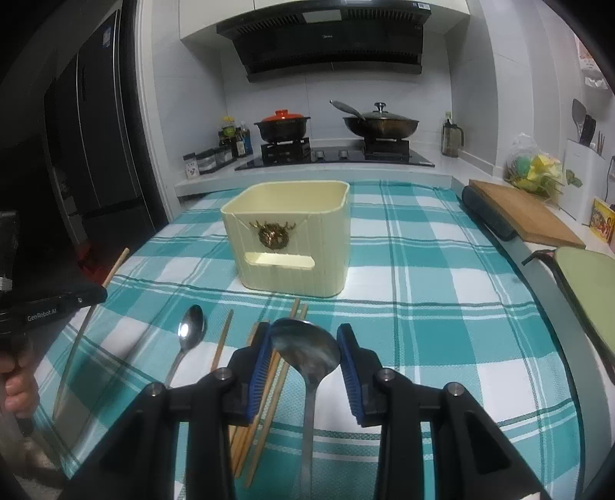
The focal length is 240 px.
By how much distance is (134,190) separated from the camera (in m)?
0.801

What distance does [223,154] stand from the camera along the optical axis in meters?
0.974

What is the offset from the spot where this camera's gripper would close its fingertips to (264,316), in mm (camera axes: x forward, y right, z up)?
(167, -52, -28)

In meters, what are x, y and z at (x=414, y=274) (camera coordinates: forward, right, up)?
(0.330, 0.167, -0.012)

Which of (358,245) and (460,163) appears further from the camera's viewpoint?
(460,163)

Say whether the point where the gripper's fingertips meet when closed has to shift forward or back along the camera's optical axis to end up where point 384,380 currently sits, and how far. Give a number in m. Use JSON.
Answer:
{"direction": "back", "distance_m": 0.061}

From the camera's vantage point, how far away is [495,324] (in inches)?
8.88

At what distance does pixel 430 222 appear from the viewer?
0.459 metres

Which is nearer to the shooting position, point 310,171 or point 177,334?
point 177,334

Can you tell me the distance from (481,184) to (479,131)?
18.25 inches

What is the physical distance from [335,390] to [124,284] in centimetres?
45.3

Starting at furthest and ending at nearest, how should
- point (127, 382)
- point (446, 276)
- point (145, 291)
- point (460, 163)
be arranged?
1. point (460, 163)
2. point (145, 291)
3. point (446, 276)
4. point (127, 382)

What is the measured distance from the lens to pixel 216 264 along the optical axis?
407 millimetres

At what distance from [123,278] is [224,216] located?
0.333 m

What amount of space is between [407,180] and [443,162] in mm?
308

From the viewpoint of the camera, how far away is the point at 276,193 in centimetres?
37.4

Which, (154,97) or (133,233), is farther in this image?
(133,233)

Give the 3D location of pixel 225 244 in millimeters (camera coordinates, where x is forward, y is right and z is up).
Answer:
(468, -160, 46)

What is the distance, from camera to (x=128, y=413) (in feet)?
0.151

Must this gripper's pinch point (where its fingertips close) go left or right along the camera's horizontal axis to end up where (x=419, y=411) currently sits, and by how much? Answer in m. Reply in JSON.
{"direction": "right", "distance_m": 0.032}

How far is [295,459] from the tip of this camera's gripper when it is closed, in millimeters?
130

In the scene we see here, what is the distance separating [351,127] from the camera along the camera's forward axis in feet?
2.646

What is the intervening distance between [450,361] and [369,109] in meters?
1.200

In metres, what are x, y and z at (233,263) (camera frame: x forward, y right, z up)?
(0.404, -0.122, 0.005)

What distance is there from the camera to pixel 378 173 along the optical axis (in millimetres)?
652

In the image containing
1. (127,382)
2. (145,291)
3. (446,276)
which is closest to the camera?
(127,382)

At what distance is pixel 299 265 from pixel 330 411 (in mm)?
177
